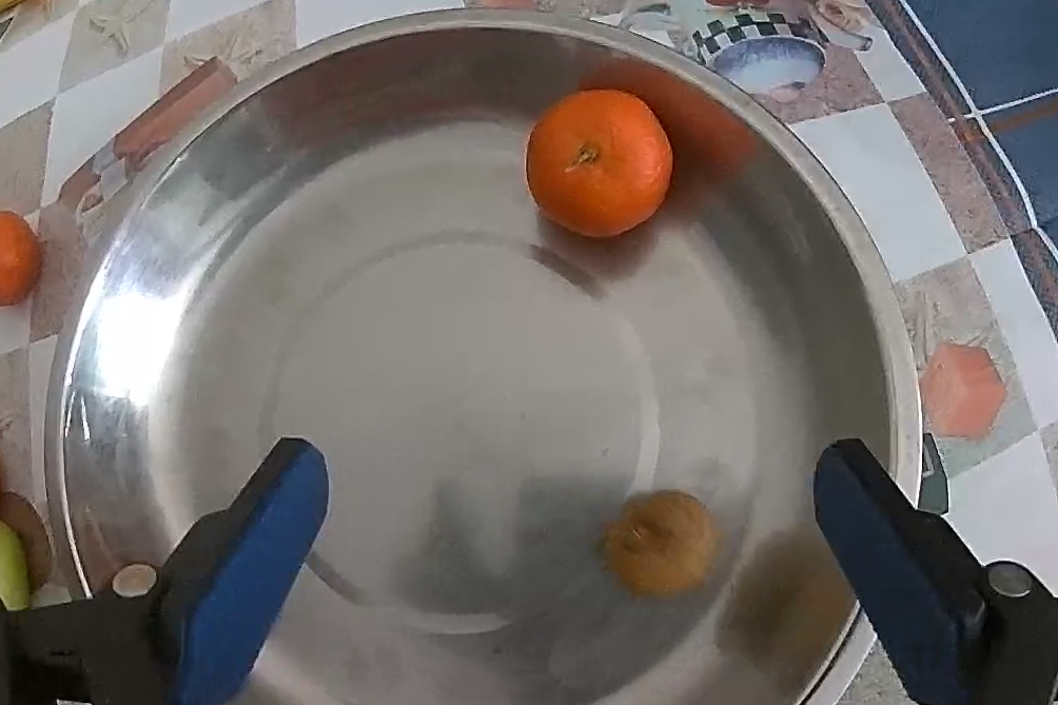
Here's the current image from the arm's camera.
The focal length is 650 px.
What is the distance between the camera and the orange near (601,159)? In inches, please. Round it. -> The orange near (601,159) sits about 6 in away.
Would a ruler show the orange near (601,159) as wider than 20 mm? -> Yes
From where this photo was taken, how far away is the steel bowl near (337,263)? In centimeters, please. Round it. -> The depth is 19 cm.
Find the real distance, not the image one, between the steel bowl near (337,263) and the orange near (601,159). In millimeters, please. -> About 88 mm apart.
